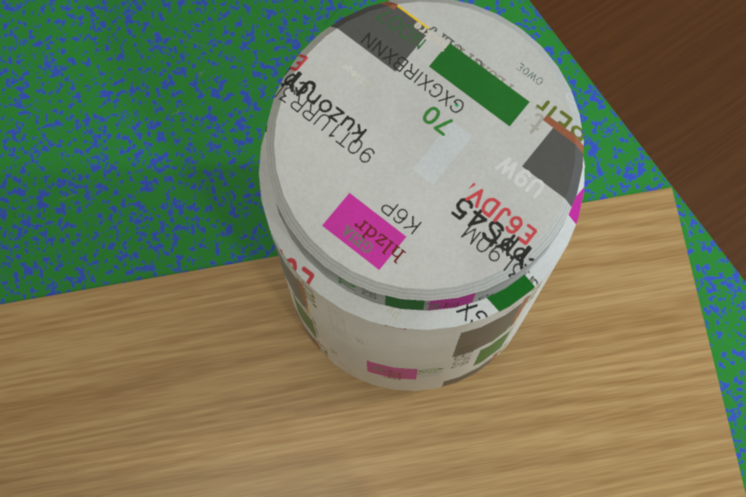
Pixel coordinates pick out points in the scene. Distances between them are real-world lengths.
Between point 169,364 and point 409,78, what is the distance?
0.503ft

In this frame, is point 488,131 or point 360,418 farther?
point 360,418

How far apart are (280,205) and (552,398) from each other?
0.15 m

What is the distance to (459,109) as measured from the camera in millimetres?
282

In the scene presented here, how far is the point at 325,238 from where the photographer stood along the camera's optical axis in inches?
10.83

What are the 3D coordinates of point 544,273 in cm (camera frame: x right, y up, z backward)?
(3.8, -0.6, -29.3)

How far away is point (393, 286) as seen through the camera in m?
0.27

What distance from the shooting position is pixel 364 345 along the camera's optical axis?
12.90 inches

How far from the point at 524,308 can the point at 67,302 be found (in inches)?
6.04

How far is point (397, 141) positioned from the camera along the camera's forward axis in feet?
0.92

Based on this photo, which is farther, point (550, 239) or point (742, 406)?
point (742, 406)

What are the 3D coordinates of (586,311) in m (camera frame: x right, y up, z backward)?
(0.065, -0.019, -0.403)

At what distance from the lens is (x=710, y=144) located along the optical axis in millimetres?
1303

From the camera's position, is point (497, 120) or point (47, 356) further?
point (47, 356)

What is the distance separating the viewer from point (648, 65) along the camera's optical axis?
1323 mm

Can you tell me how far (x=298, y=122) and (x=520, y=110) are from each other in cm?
4.7

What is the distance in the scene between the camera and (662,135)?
1306 mm
